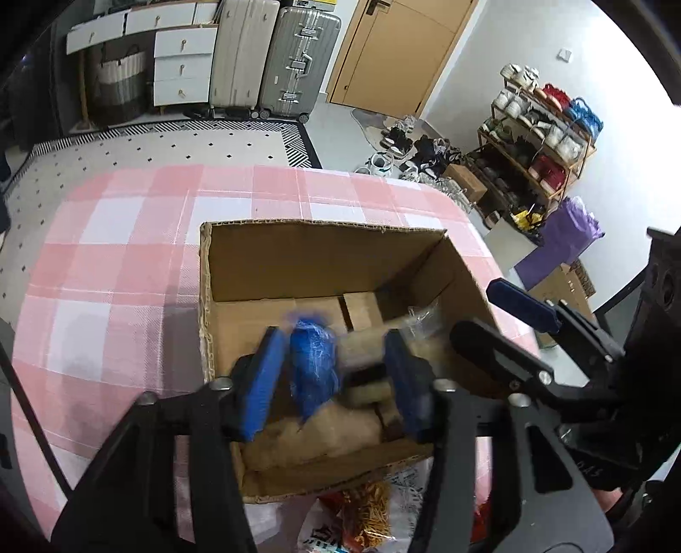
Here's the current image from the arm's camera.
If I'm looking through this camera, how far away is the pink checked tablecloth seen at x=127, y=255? 23.2 cm
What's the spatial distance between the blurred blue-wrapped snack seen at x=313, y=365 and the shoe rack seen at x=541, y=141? 207.7 cm
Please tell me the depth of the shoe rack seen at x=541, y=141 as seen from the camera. 124.3 cm
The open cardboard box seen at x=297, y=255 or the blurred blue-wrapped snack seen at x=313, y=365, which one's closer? the blurred blue-wrapped snack
